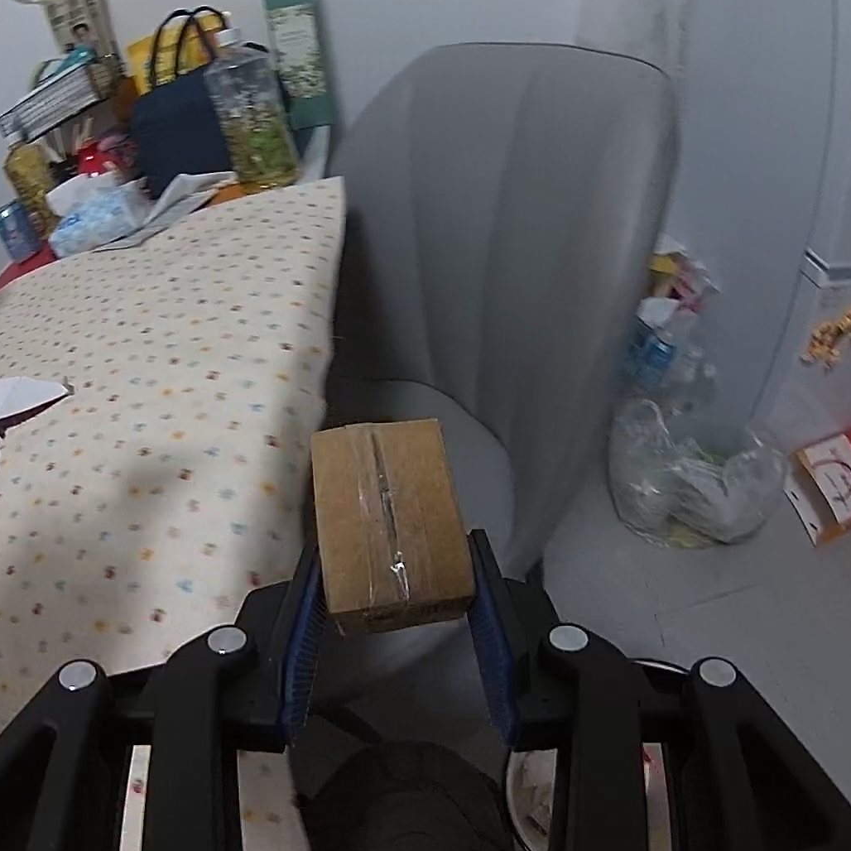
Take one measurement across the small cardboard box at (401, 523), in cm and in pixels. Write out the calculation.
Physical span: about 3.0 cm
Endpoints: (317, 535), (459, 516)
Span in the image = sqrt((459 - 317)^2 + (535 - 516)^2) = 143 px
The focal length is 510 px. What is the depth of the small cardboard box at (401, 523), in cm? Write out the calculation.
Depth = focal length * physical span / span in the image = 510 * 3.0 / 143 = 10.7 cm
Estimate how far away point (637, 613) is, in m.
0.839
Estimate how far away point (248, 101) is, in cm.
52.4
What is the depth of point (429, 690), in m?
0.821
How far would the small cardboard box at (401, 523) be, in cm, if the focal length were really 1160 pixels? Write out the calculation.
Depth = focal length * physical span / span in the image = 1160 * 3.0 / 143 = 24.3 cm
